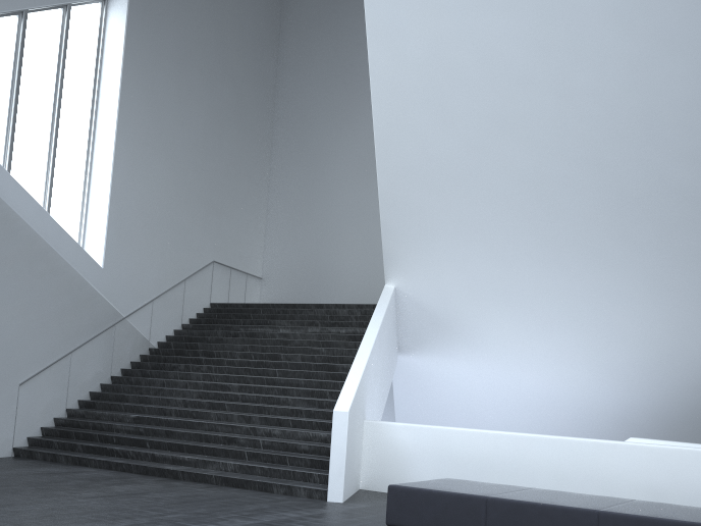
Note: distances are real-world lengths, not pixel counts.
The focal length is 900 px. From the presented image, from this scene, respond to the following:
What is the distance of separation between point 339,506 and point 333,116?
16298 millimetres

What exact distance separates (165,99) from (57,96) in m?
3.48

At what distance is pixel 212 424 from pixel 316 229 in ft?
37.2

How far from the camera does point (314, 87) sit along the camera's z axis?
88.6 ft

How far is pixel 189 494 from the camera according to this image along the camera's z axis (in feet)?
40.1

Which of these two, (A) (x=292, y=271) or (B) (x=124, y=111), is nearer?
(B) (x=124, y=111)

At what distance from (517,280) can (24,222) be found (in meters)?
8.83

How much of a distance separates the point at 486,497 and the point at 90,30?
46.6 ft

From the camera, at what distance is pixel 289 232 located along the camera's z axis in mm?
26676

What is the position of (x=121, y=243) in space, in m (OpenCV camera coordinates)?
(-4.86, -0.42, 19.41)

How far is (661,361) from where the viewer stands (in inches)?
605

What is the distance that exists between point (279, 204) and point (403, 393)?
8.24 m

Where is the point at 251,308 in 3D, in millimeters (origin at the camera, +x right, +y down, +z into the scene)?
(-2513, 1153, 22943)

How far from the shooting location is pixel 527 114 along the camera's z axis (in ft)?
43.9

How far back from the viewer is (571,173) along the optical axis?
44.9 feet

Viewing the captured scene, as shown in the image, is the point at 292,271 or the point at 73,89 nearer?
the point at 73,89

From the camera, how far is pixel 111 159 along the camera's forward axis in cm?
1904

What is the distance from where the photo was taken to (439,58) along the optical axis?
44.7 ft

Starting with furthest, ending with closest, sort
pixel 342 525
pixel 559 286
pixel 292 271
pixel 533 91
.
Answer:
pixel 292 271 → pixel 559 286 → pixel 533 91 → pixel 342 525

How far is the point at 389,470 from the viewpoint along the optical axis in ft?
45.8

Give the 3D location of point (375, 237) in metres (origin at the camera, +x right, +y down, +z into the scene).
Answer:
(0.70, -0.71, 25.06)

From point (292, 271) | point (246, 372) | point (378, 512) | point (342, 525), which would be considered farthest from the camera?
point (292, 271)

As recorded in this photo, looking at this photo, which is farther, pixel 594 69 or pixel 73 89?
pixel 73 89
